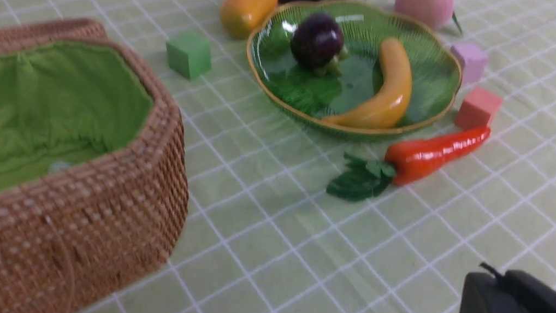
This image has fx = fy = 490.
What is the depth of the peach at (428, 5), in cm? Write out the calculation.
Physical size ≈ 7.9 cm
Endpoints: (394, 5), (453, 5)
Size in pixels = 453 − 394 = 59 px
Depth = focal length × physical size / size in pixels = 490 × 7.9 / 59 = 65.6 cm
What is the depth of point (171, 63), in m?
0.59
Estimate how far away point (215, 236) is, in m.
0.45
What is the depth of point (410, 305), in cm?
42.5
